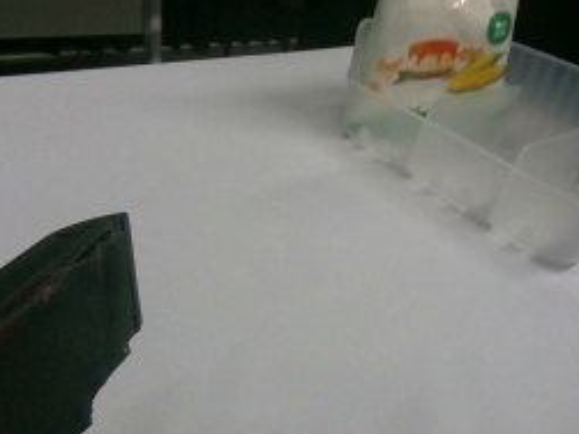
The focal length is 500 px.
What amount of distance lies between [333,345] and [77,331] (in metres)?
0.171

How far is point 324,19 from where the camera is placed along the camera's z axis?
1.497m

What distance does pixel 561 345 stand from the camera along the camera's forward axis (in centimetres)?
24.8

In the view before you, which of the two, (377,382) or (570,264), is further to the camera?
(570,264)

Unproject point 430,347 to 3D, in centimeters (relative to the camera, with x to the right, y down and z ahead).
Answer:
(6.8, 6.3, 23.7)

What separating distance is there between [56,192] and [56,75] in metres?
0.181

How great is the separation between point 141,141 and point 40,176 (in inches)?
2.93

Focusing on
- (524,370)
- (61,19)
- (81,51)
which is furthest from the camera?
(81,51)

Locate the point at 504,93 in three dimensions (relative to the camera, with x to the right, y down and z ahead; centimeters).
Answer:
(17.5, -10.1, 39.2)

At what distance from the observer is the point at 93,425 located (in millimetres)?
186

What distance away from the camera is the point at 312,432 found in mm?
193

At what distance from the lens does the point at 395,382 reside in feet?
0.713

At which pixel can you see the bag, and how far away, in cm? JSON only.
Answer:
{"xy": [441, 19], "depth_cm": 36.1}

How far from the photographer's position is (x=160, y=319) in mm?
231

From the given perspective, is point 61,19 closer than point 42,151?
No

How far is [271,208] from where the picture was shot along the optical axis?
315mm

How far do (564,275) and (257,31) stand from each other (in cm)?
246.8

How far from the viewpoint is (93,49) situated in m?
2.138
